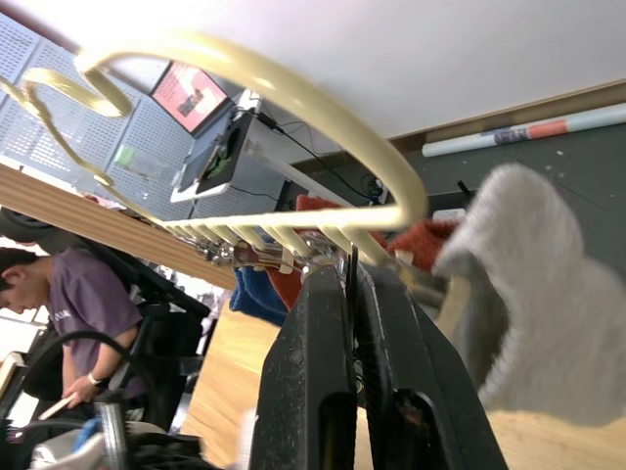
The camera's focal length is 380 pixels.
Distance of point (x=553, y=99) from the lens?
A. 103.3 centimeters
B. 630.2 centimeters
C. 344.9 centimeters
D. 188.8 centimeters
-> A
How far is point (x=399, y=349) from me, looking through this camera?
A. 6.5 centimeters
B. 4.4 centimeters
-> A
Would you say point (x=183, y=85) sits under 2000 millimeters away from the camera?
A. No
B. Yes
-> B
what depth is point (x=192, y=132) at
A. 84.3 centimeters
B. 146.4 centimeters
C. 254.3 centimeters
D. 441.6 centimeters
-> B
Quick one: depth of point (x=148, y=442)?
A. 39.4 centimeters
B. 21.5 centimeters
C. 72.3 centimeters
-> B
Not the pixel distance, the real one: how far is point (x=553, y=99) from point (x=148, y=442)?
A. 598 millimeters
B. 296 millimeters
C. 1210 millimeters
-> C
